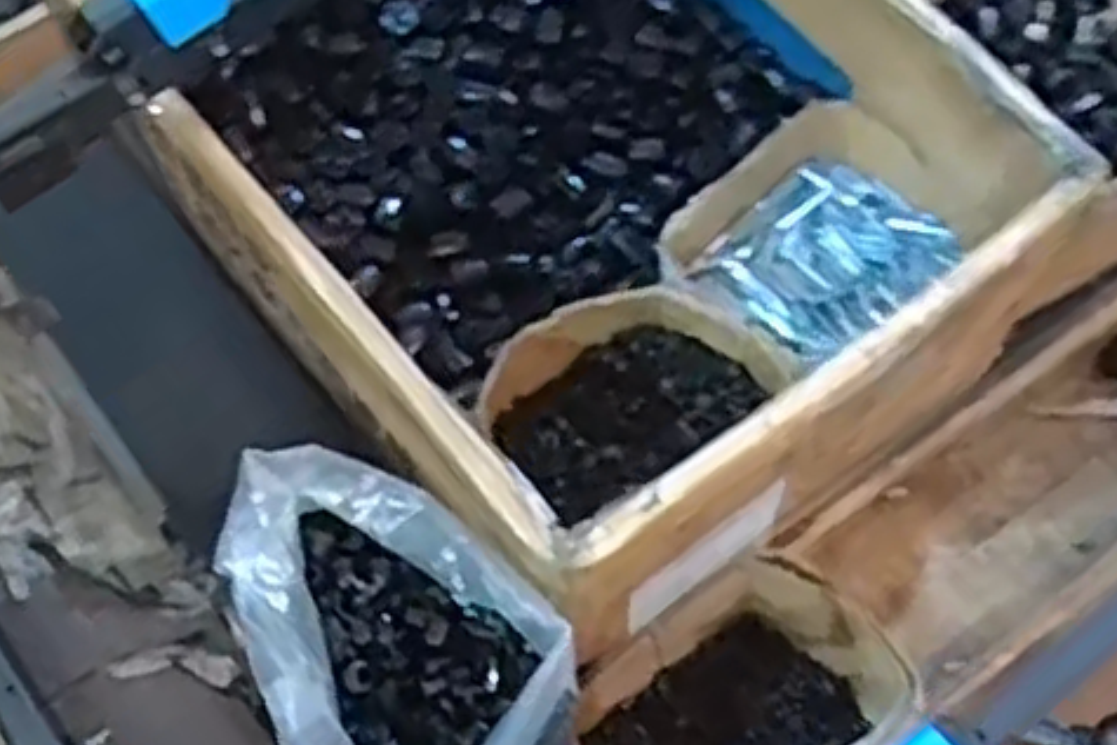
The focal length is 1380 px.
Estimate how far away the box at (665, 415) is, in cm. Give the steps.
Edge pixels: (536, 500), (765, 336)
Actual size ≈ 15.5 cm
Apparent size = √((765 - 536)² + (500 - 336)²) = 282 px
Distance from the camera = focal length · actual size / apparent size = 1380 · 15.5 / 282 = 75.9 cm
